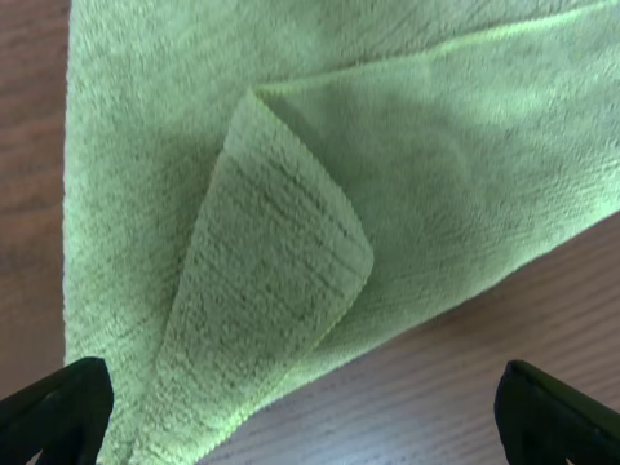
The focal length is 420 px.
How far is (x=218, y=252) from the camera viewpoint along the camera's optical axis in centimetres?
14.4

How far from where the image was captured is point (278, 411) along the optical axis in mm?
150

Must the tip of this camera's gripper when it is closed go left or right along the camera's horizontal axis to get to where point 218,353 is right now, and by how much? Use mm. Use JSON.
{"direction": "left", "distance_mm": 28}

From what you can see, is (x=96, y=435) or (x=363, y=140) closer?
(x=96, y=435)

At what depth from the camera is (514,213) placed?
151 mm

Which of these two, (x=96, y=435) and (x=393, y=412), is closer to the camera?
(x=96, y=435)

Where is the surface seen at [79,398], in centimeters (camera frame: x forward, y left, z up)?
(8.2, 4.6, -3.3)

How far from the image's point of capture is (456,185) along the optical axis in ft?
0.50

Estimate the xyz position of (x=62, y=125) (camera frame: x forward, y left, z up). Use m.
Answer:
(0.160, 0.096, 0.041)

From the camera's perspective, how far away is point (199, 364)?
5.56 inches

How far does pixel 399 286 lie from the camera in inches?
5.87

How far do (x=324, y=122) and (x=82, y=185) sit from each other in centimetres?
9.1

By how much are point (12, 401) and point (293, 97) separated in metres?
0.13

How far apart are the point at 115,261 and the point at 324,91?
98 mm

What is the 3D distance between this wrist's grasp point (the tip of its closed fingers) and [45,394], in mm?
49

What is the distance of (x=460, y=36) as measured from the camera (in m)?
0.16

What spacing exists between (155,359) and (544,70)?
0.18 metres

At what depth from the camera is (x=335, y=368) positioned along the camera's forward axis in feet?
0.49

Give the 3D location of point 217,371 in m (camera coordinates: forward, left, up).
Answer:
(0.141, 0.031, -0.047)

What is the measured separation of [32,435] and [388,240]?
0.11 m

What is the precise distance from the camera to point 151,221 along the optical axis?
149mm

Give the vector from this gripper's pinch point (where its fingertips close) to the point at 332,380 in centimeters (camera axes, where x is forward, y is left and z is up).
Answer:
(5.5, -1.1, -1.9)

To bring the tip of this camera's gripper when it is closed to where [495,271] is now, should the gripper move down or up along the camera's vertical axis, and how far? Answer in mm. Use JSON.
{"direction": "up", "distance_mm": 20}

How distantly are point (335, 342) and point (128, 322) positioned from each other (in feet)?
0.24

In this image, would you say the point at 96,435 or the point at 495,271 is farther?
the point at 495,271
